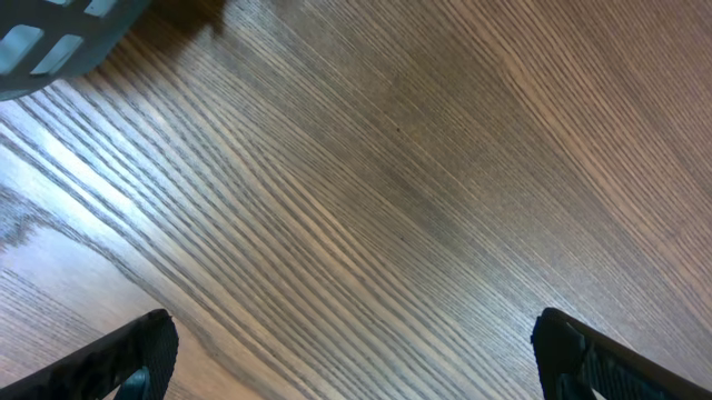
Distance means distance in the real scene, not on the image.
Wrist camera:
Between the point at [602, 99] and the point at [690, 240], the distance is 11.7 centimeters.
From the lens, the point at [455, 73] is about 20.0 centimeters away.
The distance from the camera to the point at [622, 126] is 21.3 centimeters.
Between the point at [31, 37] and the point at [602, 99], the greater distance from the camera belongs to the point at [602, 99].
